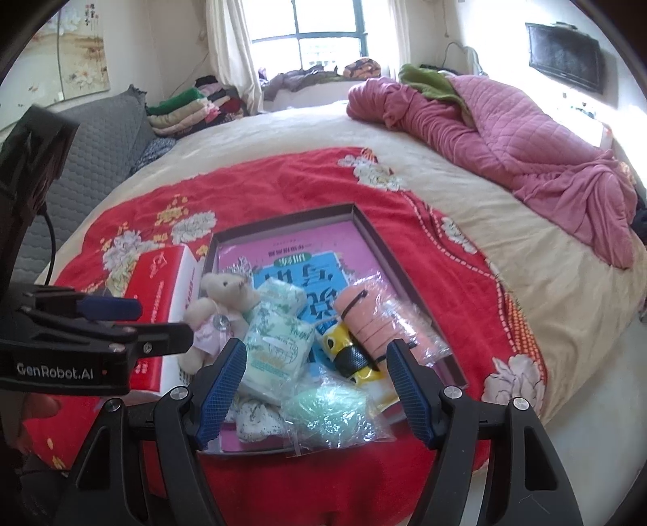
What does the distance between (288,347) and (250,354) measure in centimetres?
3.2

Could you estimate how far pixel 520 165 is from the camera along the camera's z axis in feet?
1.362

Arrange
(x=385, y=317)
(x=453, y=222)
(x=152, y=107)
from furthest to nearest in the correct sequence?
(x=152, y=107) > (x=453, y=222) > (x=385, y=317)

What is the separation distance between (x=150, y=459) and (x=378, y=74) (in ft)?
11.193

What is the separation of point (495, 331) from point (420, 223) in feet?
0.660

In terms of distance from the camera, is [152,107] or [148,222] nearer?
[148,222]

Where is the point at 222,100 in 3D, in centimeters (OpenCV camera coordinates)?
(-90.9, -166.3, 180.4)

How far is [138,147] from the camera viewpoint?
1.146 metres

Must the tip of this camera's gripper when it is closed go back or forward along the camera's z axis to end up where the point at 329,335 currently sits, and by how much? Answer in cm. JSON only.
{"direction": "forward", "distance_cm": 8.4}

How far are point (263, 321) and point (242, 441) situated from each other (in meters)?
0.102

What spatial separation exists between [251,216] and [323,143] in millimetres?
471

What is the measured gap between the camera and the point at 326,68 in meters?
2.241

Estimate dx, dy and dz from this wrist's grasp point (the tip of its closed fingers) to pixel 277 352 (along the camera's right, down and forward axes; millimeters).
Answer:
(-34, 24, 63)

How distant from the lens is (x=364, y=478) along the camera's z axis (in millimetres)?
148

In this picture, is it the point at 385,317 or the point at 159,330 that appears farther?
the point at 385,317

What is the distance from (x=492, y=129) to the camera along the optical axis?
51.1 cm

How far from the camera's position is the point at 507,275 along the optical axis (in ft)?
0.888

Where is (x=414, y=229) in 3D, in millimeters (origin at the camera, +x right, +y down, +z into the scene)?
(145, -72, 355)

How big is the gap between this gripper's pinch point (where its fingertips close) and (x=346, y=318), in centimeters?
8.1

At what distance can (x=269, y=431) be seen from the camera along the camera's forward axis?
0.154m

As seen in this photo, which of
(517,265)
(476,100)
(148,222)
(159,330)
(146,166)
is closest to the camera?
(159,330)

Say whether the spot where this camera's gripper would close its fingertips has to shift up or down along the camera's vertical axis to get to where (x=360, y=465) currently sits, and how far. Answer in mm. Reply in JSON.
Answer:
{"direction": "down", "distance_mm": 113}

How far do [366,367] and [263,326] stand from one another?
0.295ft

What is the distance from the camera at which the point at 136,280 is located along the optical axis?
0.217m

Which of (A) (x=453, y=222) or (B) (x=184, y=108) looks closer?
(A) (x=453, y=222)

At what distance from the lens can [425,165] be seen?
568 millimetres

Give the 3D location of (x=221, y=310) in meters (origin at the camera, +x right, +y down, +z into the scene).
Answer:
(-0.087, 0.031, 0.212)
